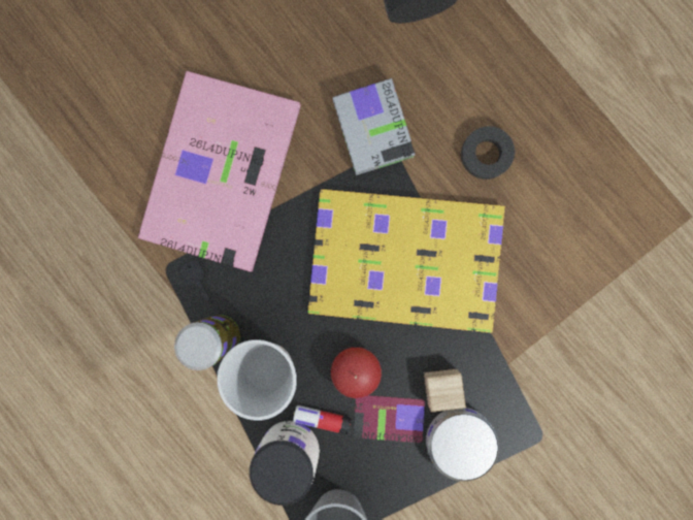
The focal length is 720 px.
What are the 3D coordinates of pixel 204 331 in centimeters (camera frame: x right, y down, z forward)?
(-15.7, 7.9, 79.1)

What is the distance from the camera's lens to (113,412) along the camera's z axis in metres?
1.747

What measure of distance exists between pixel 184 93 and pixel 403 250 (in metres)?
0.344

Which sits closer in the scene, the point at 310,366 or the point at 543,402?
the point at 310,366

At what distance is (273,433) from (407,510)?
38.75 inches

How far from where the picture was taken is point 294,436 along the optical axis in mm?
841

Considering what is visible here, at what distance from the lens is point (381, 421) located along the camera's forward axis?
3.015 ft

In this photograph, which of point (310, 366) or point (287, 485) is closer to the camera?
point (287, 485)

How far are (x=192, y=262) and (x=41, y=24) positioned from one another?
1.230 feet

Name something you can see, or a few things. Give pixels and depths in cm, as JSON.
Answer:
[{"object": "book", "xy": [406, 260], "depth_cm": 90.7}, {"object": "can", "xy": [206, 342], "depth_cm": 79.1}]

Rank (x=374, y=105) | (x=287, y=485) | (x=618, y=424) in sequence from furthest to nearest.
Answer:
(x=618, y=424) → (x=374, y=105) → (x=287, y=485)

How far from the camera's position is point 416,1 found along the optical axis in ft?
2.456

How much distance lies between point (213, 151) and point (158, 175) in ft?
0.258

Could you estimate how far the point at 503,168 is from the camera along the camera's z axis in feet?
2.956

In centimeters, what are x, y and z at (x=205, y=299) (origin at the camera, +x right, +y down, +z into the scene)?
(-18.1, 5.1, 92.2)

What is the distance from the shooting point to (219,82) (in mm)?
914

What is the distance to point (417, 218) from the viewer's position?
907 millimetres

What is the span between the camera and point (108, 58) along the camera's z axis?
0.931m
